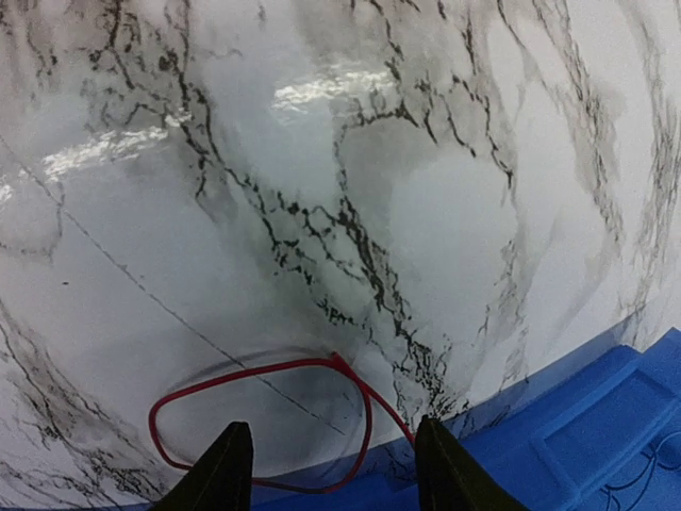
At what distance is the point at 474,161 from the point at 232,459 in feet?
0.318

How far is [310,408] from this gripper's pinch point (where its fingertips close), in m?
0.019

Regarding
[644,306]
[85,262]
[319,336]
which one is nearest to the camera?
[85,262]

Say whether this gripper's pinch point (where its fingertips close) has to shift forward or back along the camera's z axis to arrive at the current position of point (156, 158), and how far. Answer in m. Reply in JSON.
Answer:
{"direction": "back", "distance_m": 0.021}

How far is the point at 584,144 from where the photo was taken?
102 mm

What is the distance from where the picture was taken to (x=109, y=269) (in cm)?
7.9

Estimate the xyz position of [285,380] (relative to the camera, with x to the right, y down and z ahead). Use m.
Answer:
(-0.014, 0.038, 0.104)

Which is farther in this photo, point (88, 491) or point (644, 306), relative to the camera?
point (644, 306)

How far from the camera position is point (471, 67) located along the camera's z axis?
83 millimetres

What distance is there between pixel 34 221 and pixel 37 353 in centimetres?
4.1

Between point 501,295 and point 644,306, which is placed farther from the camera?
point 644,306

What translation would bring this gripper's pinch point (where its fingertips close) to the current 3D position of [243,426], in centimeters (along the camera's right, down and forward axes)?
(-2.5, -0.6, -0.6)

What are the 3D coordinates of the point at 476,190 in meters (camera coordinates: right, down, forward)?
(0.040, -0.017, 0.097)

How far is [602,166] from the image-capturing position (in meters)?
0.108

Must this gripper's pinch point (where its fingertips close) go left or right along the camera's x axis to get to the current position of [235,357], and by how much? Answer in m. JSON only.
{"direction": "left", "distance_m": 0.028}

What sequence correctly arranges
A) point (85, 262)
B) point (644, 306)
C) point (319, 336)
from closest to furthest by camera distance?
point (85, 262), point (319, 336), point (644, 306)

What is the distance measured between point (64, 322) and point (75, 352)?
0.034 feet

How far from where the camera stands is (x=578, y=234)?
4.55 inches

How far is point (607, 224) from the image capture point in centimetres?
11.9

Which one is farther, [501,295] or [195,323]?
[501,295]

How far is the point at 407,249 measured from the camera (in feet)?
0.321

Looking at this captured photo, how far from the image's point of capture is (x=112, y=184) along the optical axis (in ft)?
0.236

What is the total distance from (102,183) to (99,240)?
0.045 feet

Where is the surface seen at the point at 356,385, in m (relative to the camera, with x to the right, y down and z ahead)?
(0.008, 0.043, 0.112)

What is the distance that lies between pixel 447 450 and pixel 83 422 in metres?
0.110

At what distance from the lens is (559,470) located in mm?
97
